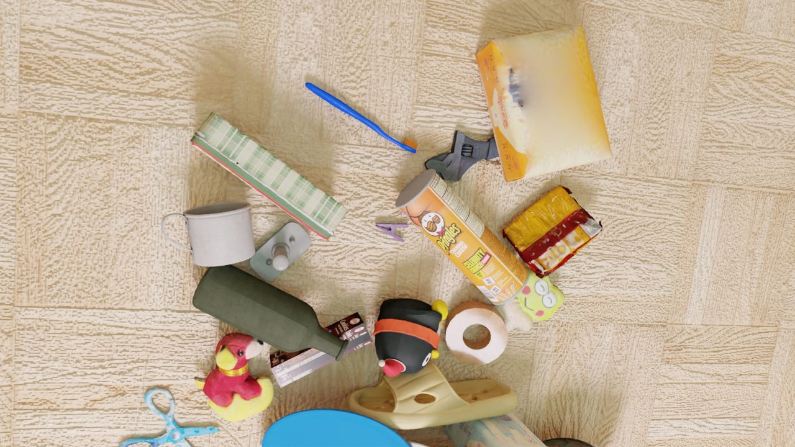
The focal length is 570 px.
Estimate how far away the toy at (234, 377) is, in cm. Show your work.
Edges: (234, 332), (234, 421)
True span ≈ 12.4 cm
Span in pixels = 421 - 332 = 89 px
Distance = focal length · true span / span in pixels = 570 · 12.4 / 89 = 79.4 cm
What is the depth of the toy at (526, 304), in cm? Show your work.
Edges: (550, 279), (507, 329)
True span ≈ 10.3 cm
Span in pixels = √((550 - 507)² + (329 - 279)²) = 66 px
Distance = focal length · true span / span in pixels = 570 · 10.3 / 66 = 89.0 cm
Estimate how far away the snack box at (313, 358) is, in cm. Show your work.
Edges: (271, 372), (366, 326)
True span ≈ 15.1 cm
Span in pixels = √((366 - 271)² + (372 - 326)²) = 106 px
Distance = focal length · true span / span in pixels = 570 · 15.1 / 106 = 81.2 cm
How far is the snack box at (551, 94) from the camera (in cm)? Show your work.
Edges: (527, 33), (559, 170)
True span ≈ 19.9 cm
Span in pixels = √((559 - 527)² + (170 - 33)²) = 141 px
Distance = focal length · true span / span in pixels = 570 · 19.9 / 141 = 80.4 cm
